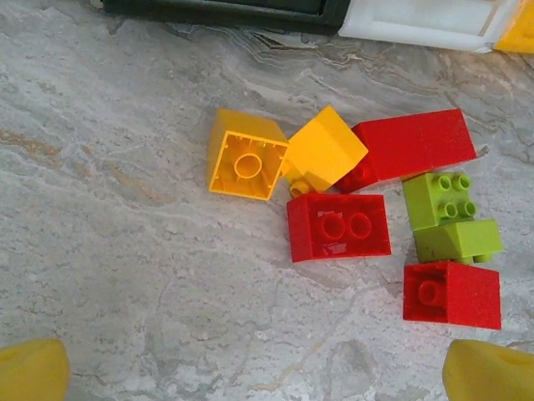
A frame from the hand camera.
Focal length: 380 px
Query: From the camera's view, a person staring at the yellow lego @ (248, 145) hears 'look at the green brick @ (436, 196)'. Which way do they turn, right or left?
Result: right
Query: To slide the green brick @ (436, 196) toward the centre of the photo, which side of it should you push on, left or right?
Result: right
